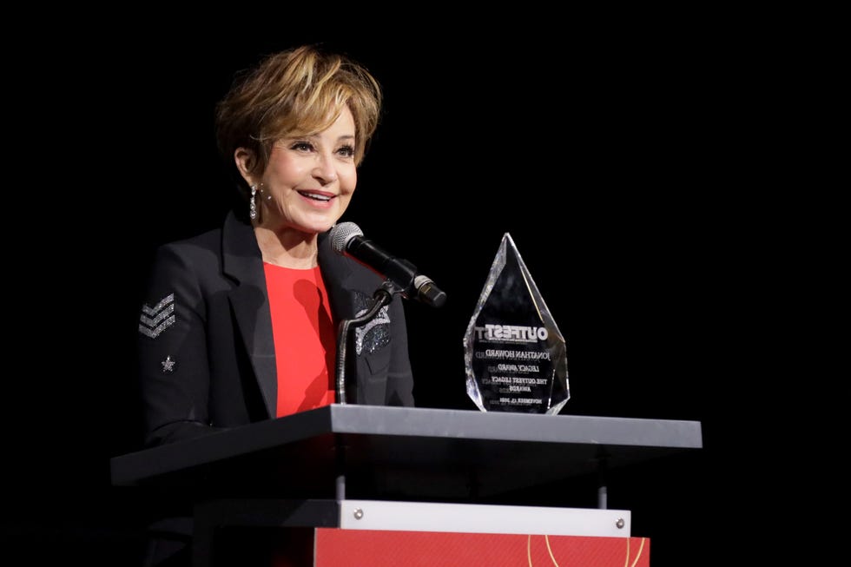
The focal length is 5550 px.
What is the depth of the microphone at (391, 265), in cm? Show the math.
Edges: (331, 228), (444, 301)
True size across the line of sight ~ 18.7 cm
Apparent size = sqrt((444 - 331)**2 + (301 - 228)**2) = 135 px
Depth = focal length * true size / apparent size = 5550 * 18.7 / 135 = 768.8 cm
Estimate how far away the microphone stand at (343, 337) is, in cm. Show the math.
Edges: (395, 285), (335, 498)
True size across the line of sight ~ 30.4 cm
Apparent size = sqrt((395 - 335)**2 + (498 - 285)**2) = 221 px
Depth = focal length * true size / apparent size = 5550 * 30.4 / 221 = 763.4 cm
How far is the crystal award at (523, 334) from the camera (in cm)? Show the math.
Edges: (507, 232), (519, 412)
True size across the line of sight ~ 24.8 cm
Apparent size = sqrt((519 - 507)**2 + (412 - 232)**2) = 180 px
Depth = focal length * true size / apparent size = 5550 * 24.8 / 180 = 764.7 cm
